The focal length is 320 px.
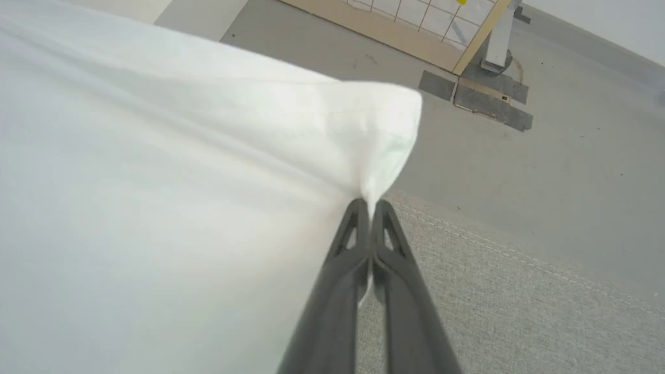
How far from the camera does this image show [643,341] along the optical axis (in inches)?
7.32

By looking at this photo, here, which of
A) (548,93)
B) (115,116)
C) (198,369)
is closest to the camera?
(198,369)

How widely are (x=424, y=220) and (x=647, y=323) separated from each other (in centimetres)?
16.8

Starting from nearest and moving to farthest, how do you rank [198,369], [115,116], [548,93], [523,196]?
1. [198,369]
2. [115,116]
3. [523,196]
4. [548,93]

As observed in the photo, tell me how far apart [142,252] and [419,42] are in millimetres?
608

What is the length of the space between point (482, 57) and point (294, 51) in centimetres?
37.8

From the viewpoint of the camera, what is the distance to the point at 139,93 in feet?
0.55

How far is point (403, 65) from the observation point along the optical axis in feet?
2.12

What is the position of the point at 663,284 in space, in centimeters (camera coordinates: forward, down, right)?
(53.5, 18.6, 62.4)

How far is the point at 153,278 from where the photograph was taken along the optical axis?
0.533ft

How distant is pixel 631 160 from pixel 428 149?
0.46 m

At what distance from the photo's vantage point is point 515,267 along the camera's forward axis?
198 millimetres

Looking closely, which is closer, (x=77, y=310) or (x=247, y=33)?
(x=77, y=310)

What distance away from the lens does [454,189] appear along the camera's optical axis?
0.57 metres

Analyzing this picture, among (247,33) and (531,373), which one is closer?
(531,373)

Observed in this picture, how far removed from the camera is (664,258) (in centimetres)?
55.1

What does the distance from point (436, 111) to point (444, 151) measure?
8.7 cm

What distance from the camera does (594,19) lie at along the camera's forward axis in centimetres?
58.2

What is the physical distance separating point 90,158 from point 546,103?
0.77 metres

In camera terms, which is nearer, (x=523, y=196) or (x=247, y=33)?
(x=523, y=196)

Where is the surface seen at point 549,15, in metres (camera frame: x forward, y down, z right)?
(0.620, -0.365, 0.463)

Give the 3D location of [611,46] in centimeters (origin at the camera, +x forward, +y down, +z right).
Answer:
(61.3, -30.4, 60.0)

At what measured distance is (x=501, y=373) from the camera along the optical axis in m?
0.16
